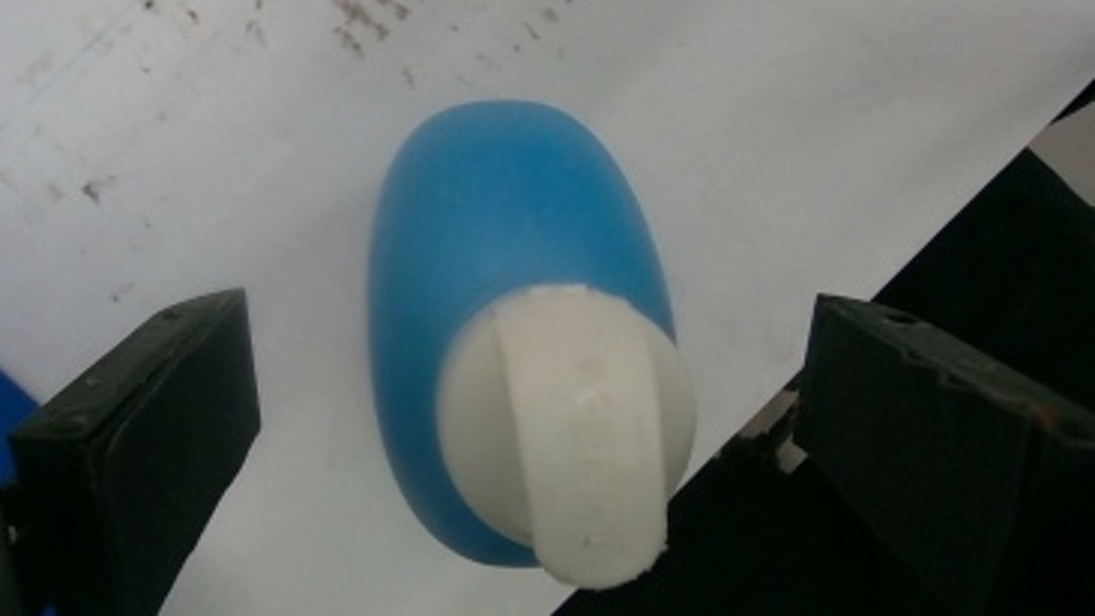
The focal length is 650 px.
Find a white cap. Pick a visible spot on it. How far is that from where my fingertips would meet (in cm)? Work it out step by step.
Where the fingertips would meet: at (516, 322), depth ≈ 11.4 cm
White cap: at (563, 387), depth ≈ 7.4 cm
Forward = object depth − fingertip depth = 7.4 − 11.4 = -4.0 cm
Right of the fingertips ≈ 0.2 cm
Down from the fingertips ≈ 0.5 cm
Straight-line distance = √(forward² + right² + down²) = √((-4.0)² + 0.2² + 0.5²) = 4.0 cm
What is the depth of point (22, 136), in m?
0.251
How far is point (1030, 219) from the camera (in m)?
0.365
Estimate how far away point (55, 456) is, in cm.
6.1
